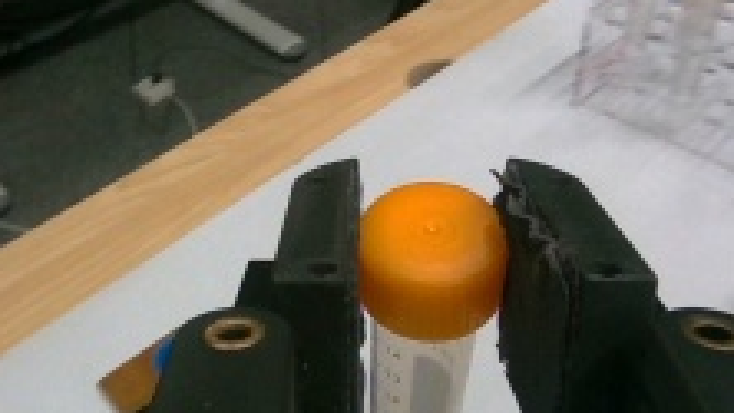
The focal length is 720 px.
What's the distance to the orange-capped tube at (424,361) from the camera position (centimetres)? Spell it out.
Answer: ten centimetres
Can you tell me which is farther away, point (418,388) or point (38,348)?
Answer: point (38,348)
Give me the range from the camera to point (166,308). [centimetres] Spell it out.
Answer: thirty-seven centimetres
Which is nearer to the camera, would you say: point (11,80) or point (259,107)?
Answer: point (259,107)
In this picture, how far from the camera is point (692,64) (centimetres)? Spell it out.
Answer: forty-one centimetres
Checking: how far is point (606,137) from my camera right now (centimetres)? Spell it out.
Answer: forty-five centimetres
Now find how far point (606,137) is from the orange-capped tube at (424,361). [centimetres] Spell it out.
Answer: thirty-nine centimetres
